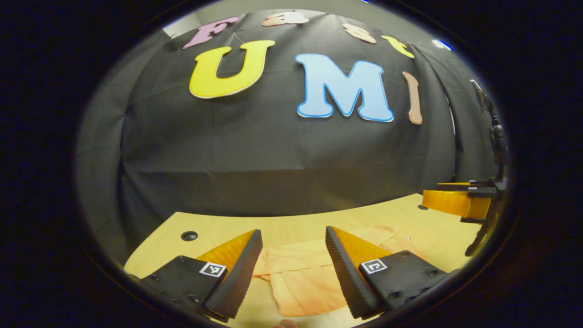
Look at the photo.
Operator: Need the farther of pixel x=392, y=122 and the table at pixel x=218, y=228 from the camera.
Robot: Pixel x=392, y=122
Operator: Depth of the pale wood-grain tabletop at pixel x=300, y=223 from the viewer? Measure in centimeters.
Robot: 47.5 cm
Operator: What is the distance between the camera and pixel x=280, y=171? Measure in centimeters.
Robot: 49.0 cm
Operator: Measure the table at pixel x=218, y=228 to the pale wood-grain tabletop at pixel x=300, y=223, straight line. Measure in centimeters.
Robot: 28.8 cm
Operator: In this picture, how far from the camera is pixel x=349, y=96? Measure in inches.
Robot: 18.9 in
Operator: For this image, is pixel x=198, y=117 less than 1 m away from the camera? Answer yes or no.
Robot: Yes
